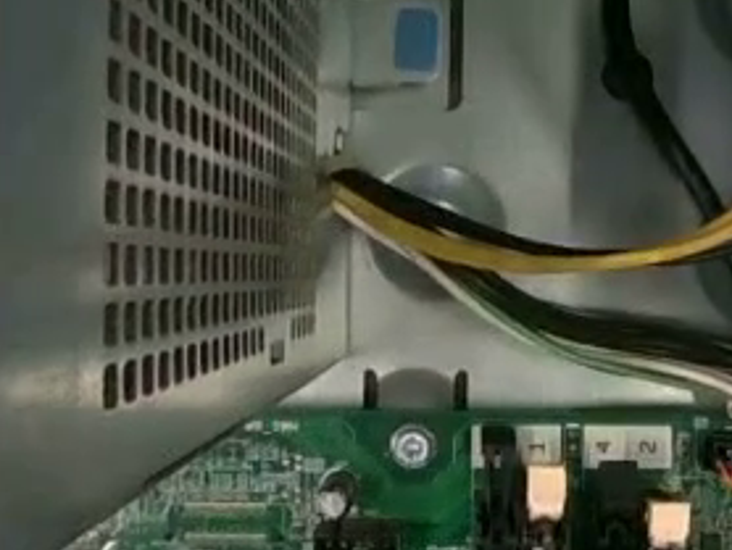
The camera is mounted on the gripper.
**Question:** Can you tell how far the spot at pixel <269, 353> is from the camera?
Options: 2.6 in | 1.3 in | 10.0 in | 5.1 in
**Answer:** 5.1 in

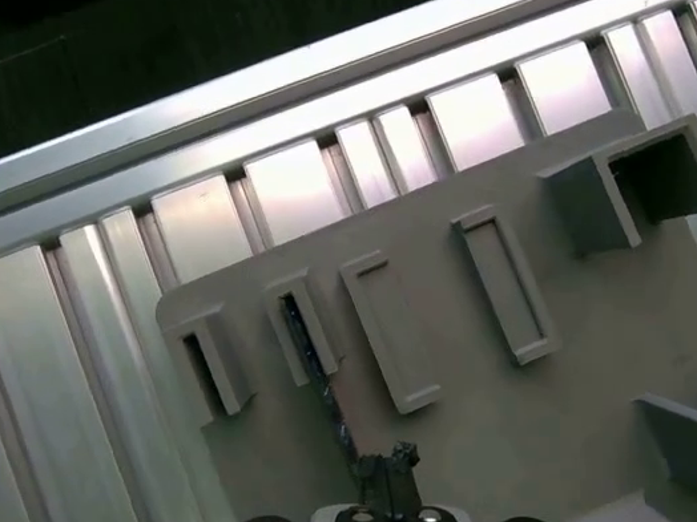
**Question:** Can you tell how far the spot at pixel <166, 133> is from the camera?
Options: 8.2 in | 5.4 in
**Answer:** 8.2 in

